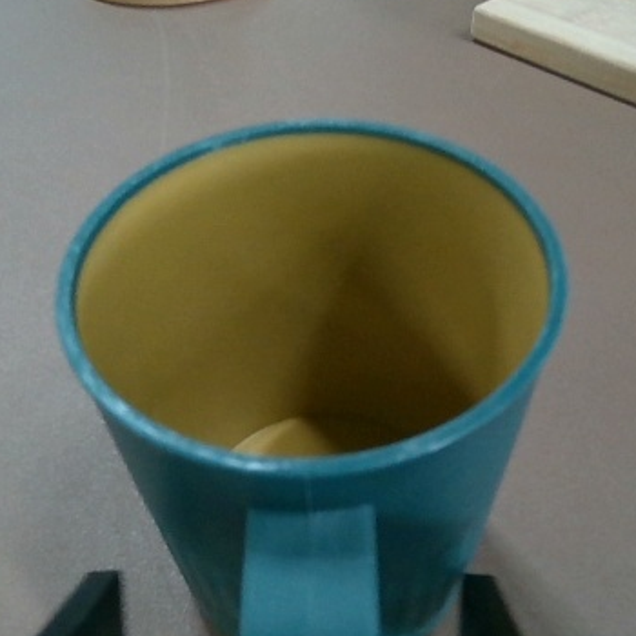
> When the handle at column 311, row 624 is the comparison point, does the cup at column 311, row 309 sit closer to the camera or farther from it?
farther
> To get to the cup at column 311, row 309, does the handle at column 311, row 624 need to travel up or down in the frame?
up
